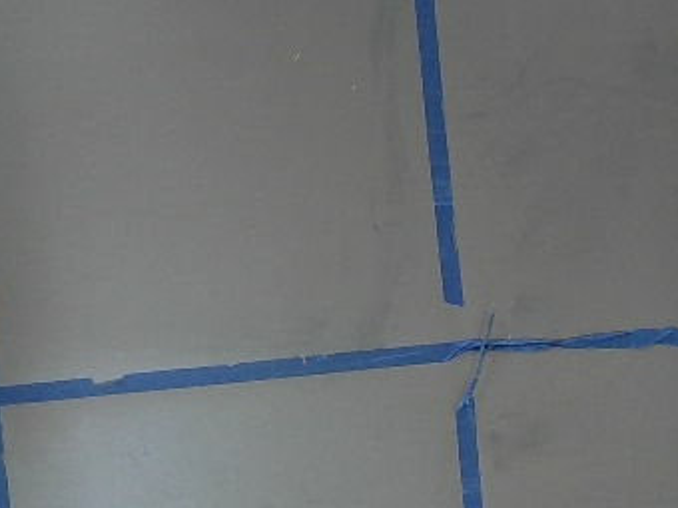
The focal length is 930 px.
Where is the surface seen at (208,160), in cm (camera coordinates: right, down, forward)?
(-6.6, -4.7, 48.8)

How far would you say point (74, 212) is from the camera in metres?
0.493

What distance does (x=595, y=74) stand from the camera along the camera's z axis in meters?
0.473

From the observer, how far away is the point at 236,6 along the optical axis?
0.488m

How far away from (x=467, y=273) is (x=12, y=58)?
256 mm

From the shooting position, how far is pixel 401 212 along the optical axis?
0.480 m

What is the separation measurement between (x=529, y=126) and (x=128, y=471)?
274 mm

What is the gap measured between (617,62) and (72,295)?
0.305 meters

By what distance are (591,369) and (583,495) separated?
66mm

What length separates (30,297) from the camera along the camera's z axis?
19.44 inches

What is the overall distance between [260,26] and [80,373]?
201mm

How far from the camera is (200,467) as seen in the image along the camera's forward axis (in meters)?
0.485

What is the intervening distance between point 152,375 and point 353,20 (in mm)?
210

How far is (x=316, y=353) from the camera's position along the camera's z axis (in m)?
0.482

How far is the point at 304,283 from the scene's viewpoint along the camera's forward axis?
19.01 inches

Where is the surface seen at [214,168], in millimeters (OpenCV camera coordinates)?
(-63, -43, 488)

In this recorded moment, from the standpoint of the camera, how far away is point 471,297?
0.476 m

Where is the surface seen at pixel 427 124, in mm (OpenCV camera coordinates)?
(46, -66, 479)
